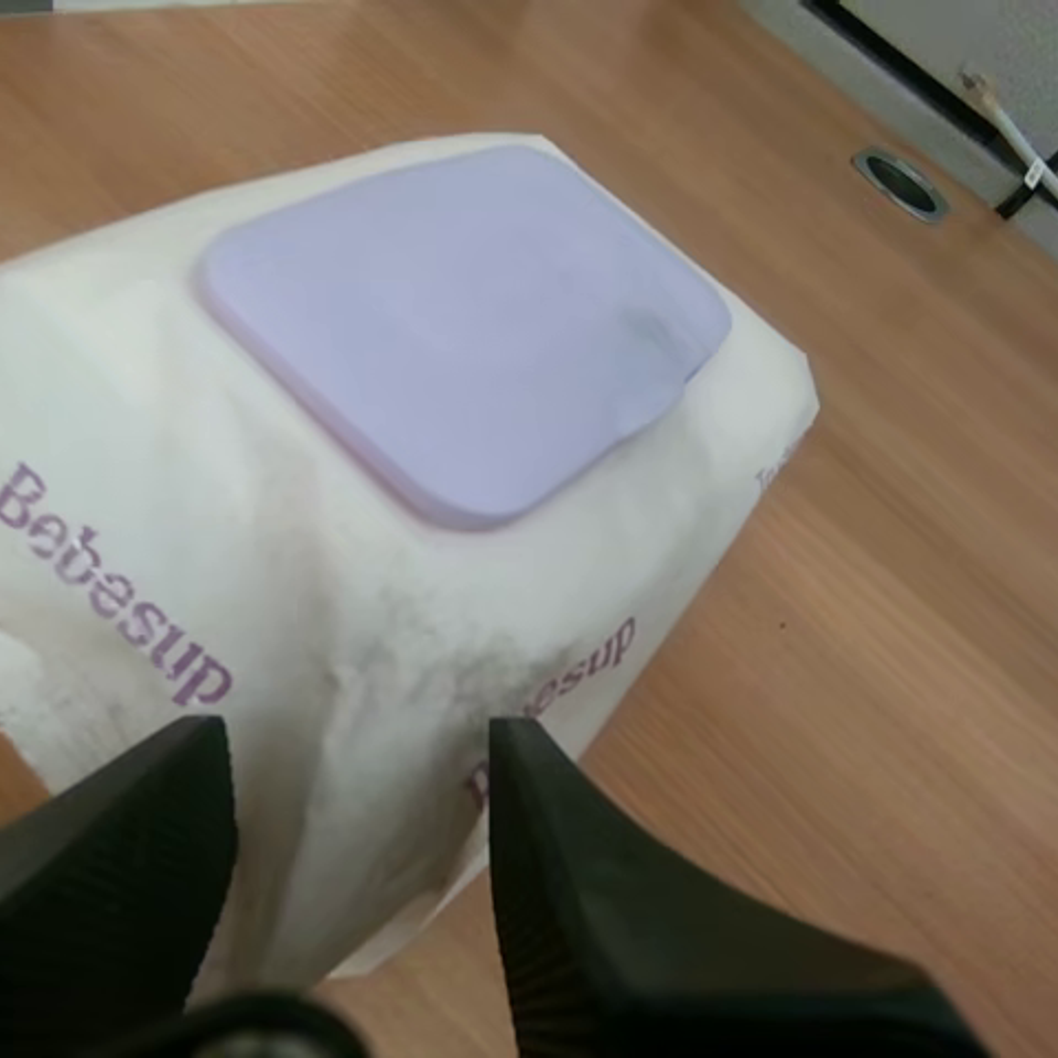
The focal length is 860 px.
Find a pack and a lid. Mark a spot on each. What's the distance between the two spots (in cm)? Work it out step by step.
Pack: at (173, 505), depth ≈ 11.0 cm
Lid: at (468, 320), depth ≈ 14.9 cm
Gap across the image ≈ 5.1 cm
Depth gap = 14.9 − 11.0 = 3.9 cm
Distance = √(gap across the image² + depth gap²) = √(5.1² + 3.9²) = 6.4 cm
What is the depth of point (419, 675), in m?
0.115
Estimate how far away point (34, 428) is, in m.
0.108
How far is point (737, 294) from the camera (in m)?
0.372
